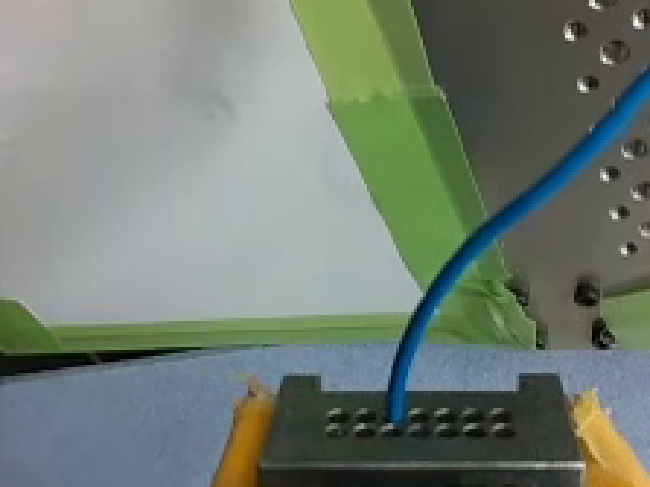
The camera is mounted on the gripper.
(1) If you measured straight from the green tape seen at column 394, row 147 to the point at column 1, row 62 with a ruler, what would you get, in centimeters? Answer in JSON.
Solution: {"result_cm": 16.2}
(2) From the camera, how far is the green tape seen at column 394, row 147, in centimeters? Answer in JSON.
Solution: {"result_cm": 32.7}
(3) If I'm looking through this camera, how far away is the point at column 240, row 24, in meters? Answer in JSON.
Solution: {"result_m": 0.306}
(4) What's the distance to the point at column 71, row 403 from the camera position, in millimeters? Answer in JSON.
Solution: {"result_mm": 540}
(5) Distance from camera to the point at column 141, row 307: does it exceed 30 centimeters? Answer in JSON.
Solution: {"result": true}
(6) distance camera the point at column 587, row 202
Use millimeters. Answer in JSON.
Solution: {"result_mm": 321}
